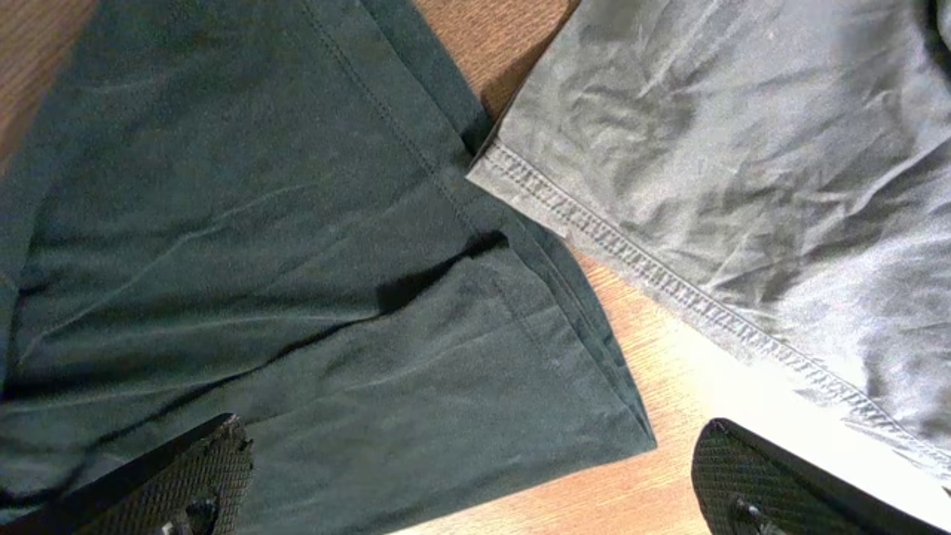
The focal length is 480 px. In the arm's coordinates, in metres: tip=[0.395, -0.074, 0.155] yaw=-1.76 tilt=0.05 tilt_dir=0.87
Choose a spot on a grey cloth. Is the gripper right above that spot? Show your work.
Grey cloth: at (743, 179)
Where the gripper would land: (487, 210)
Error right in the image ≈ 0.113 m
Error up in the image ≈ 0.022 m
Image right, in the arm's axes = (cos(yaw), sin(yaw)) = (cos(-1.76), sin(-1.76)) = (-0.188, -0.982)
Image up, in the arm's axes = (-sin(yaw), cos(yaw)) = (0.982, -0.188)
Move = error right * image right + error up * image up = 0.113 * (-0.188, -0.982) + 0.022 * (0.982, -0.188) = (0.000, -0.115) m
New position = tip + move = (0.395, -0.074) + (0.000, -0.115) = (0.395, -0.189) m
Length of the move = sqrt(0.000^2 + (-0.115)^2) = 0.115 m
Lined up (within 0.02 m)? 0.115 >= 0.02, so no
